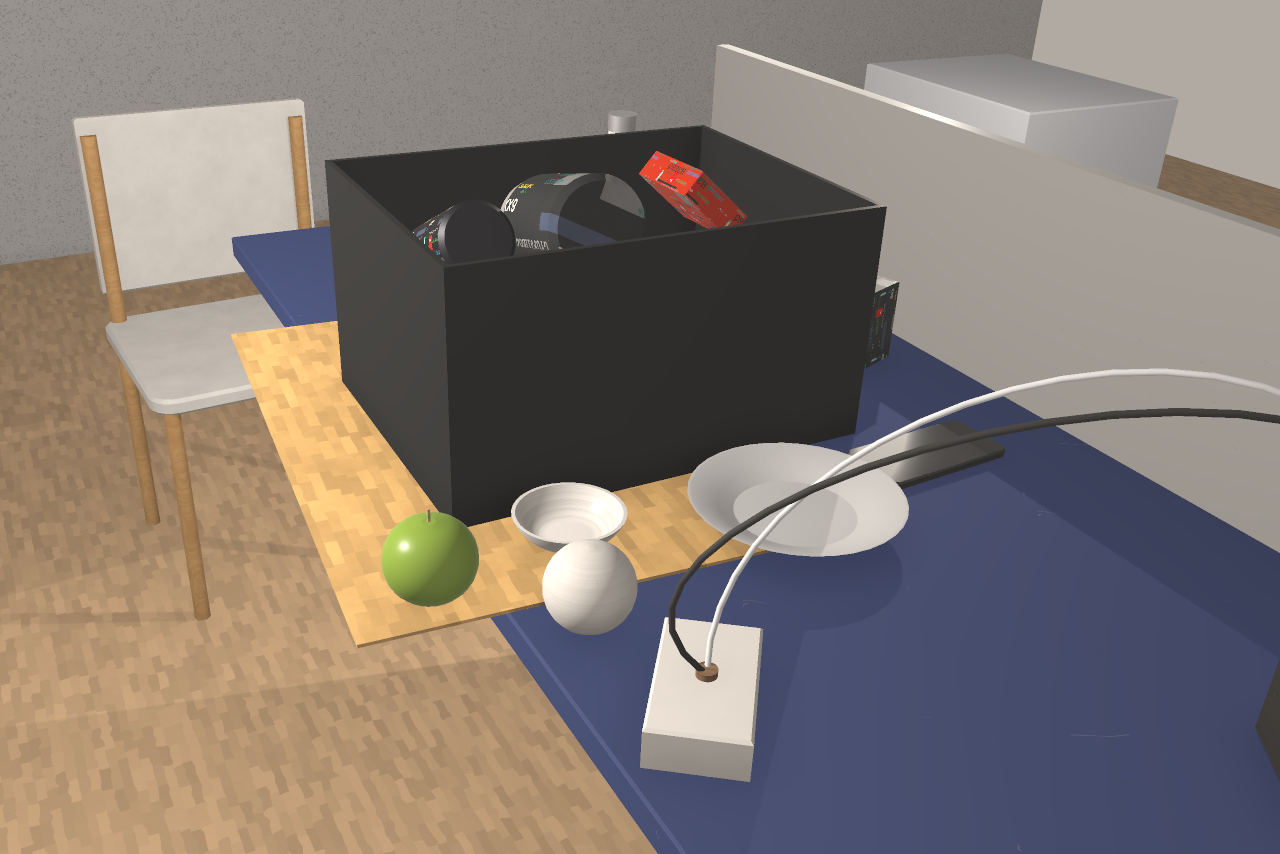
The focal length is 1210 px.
The Euclidean distance from the plate located at x=816, y=520 to the phone located at x=933, y=460 measures 0.160m.
The Euclidean distance from the bowl located at x=568, y=514 to the spot at pixel x=804, y=434 measures 0.252m.
The Euclidean distance from the jar located at x=573, y=211 to the spot at pixel x=785, y=210 measures 0.272m.
The Euclidean distance from the spot at pixel x=133, y=252 to the spot at pixel x=837, y=529 measures 1.790m.
The Euclidean distance from the spot at pixel x=1061, y=92 to the spot at pixel x=881, y=340 measures 1.848m.
The spot at pixel x=785, y=210 has a depth from the camera of 1.156m.
